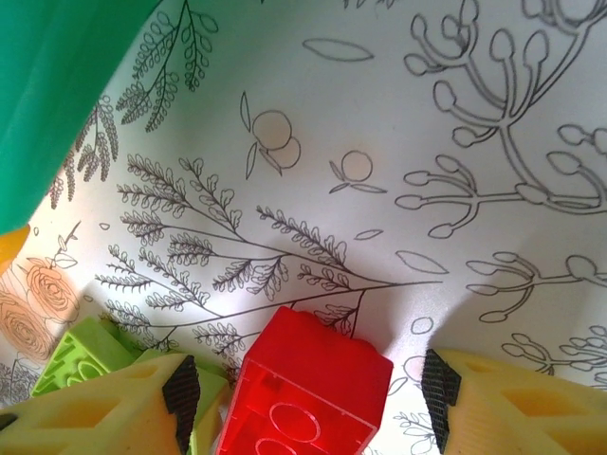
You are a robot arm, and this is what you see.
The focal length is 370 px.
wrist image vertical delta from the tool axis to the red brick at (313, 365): Up: 7 millimeters
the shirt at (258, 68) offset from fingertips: Not in this picture
